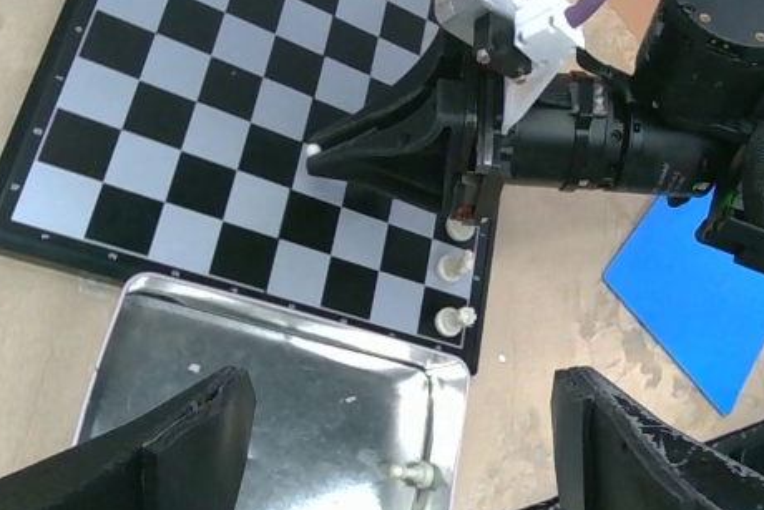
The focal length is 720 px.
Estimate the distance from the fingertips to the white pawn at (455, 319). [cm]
29.8 centimeters.

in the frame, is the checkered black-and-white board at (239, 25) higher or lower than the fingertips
Higher.

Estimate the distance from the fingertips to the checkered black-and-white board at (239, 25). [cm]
34.5 centimeters.

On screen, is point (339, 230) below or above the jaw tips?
Above.

